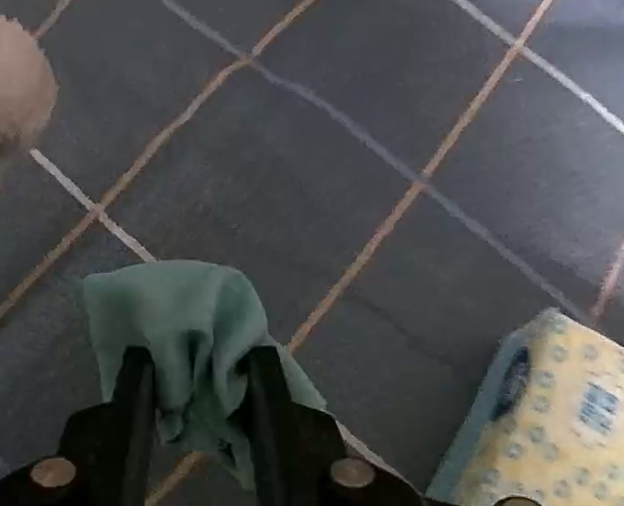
Query: Based on this photo, what's the distance between the surface at (84, 378) and the surface at (472, 42)? Measure in inches.
Result: 8.5 inches
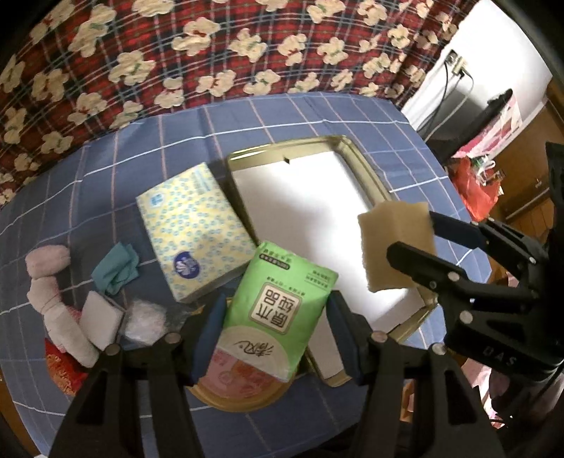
Query: Based on this photo, what's the distance between the surface at (405, 222) and the surface at (218, 115)? Measure in inches.
Result: 14.1 inches
